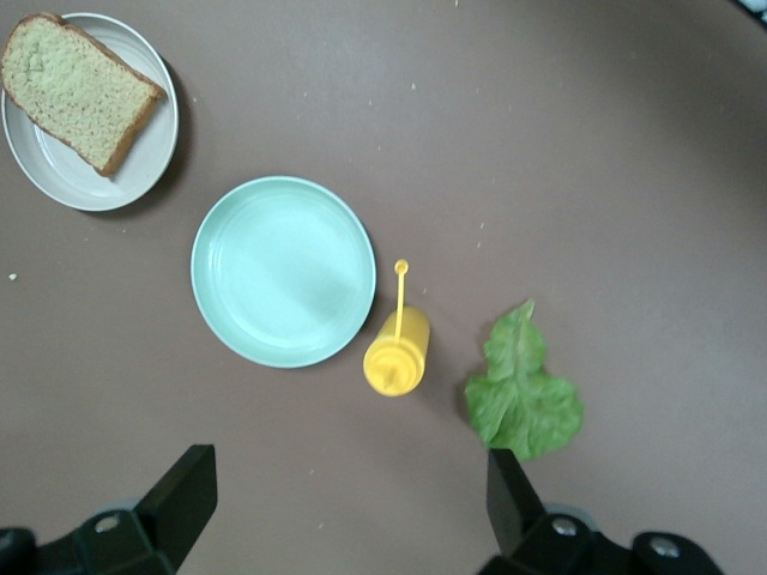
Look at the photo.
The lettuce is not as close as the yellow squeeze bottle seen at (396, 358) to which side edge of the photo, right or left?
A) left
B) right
A)

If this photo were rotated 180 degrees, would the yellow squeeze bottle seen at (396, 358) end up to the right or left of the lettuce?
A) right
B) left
A)

